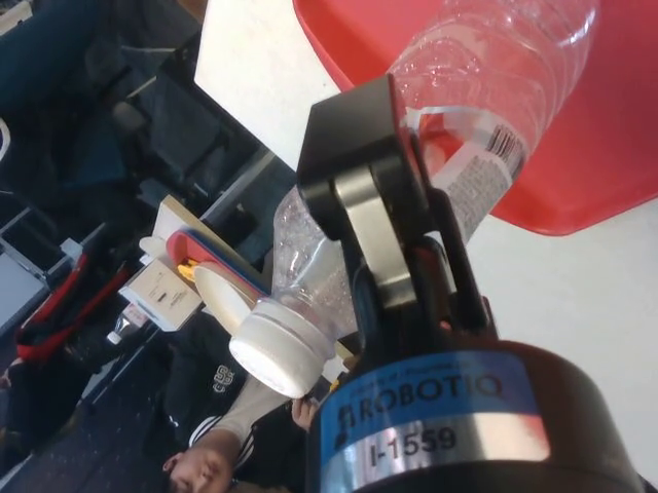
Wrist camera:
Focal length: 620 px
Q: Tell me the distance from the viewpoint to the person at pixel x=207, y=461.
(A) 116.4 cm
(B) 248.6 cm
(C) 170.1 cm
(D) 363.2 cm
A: C
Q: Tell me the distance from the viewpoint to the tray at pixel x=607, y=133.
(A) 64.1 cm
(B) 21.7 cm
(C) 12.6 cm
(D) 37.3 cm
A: D
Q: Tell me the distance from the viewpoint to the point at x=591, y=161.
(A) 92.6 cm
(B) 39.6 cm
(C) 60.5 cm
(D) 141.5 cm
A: B
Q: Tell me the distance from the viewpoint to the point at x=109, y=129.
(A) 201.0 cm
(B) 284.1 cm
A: A
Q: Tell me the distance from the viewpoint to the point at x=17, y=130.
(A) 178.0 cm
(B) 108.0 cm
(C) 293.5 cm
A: A
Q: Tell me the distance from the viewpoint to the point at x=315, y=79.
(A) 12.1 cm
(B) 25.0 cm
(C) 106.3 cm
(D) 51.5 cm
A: D
